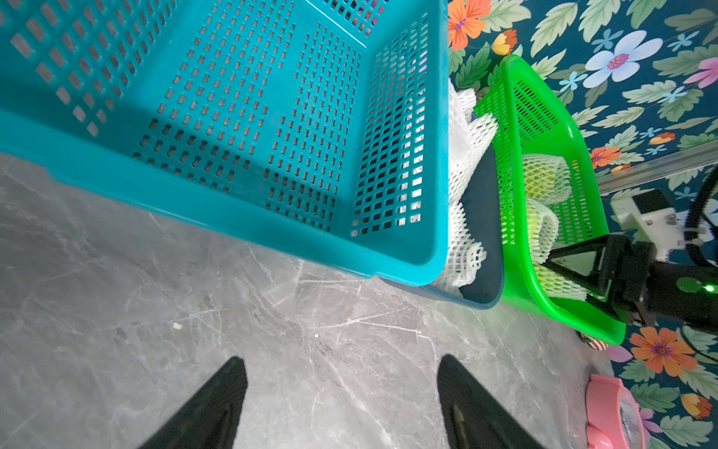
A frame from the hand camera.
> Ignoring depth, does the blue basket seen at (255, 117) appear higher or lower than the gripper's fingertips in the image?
higher
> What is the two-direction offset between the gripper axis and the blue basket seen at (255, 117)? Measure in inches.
3.4 left, then 2.6 up
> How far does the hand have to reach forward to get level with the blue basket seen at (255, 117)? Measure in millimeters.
196
